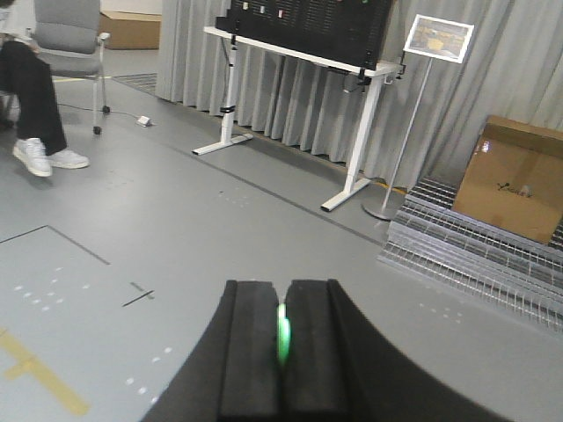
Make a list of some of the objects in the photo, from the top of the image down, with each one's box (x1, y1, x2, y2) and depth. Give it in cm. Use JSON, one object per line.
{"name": "gray office chair", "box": [33, 0, 110, 135], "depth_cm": 305.4}
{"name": "gray curtain", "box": [157, 0, 563, 187], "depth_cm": 256.8}
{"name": "white sign stand", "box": [362, 15, 474, 221], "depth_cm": 222.5}
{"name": "white standing desk", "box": [193, 26, 401, 211], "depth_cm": 276.6}
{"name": "cardboard box", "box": [453, 116, 563, 244], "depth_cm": 217.4}
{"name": "white power strip", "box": [136, 116, 153, 127], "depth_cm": 336.9}
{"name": "white sneaker", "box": [12, 138, 52, 177], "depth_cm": 223.3}
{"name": "white sneaker", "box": [47, 149, 89, 169], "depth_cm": 247.2}
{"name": "metal grate", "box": [380, 179, 563, 331], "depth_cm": 206.1}
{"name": "metal grate", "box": [549, 220, 563, 251], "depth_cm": 225.0}

